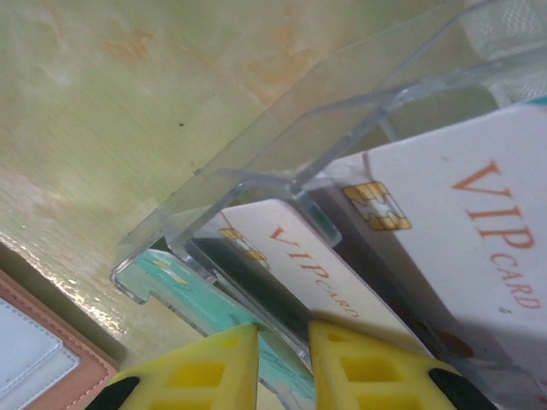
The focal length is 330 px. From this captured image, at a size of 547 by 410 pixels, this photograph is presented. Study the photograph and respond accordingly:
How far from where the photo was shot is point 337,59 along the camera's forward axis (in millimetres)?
113

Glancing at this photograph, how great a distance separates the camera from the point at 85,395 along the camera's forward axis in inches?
4.75

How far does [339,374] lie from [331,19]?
110mm

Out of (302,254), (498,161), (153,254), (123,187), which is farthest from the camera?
(123,187)

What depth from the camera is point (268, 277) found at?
80mm

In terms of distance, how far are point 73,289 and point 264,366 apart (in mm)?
73

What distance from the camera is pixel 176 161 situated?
0.114 m

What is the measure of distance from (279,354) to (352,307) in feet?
0.115

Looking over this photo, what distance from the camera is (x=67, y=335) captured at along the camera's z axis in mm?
114

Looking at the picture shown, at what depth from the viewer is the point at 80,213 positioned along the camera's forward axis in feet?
0.365

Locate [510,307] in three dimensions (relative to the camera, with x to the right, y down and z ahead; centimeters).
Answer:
(3.9, 1.7, 5.5)

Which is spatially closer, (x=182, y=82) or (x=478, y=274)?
(x=478, y=274)

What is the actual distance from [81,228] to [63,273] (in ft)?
0.059

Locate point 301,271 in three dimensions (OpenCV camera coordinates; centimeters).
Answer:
(0.5, 1.4, 7.0)

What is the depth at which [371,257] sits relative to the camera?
0.065 m

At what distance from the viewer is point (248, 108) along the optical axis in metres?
0.116

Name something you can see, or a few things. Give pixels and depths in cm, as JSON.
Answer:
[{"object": "white cards", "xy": [479, 222], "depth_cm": 4.6}]

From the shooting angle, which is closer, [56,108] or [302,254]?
[302,254]
